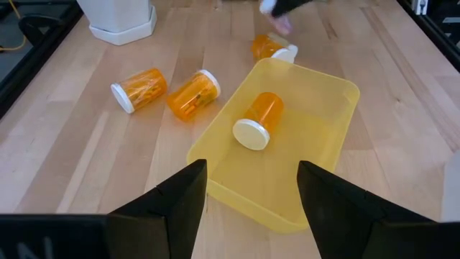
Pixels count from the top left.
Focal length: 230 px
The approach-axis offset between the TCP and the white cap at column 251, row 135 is 164 millimeters.
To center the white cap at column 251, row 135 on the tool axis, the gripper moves 13 millimeters right and 44 millimeters down.
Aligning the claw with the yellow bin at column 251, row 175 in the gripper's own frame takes 13 millimeters right and 88 millimeters down.
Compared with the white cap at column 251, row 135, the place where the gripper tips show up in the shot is lower.
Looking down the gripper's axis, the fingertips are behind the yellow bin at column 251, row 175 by 147 millimeters.
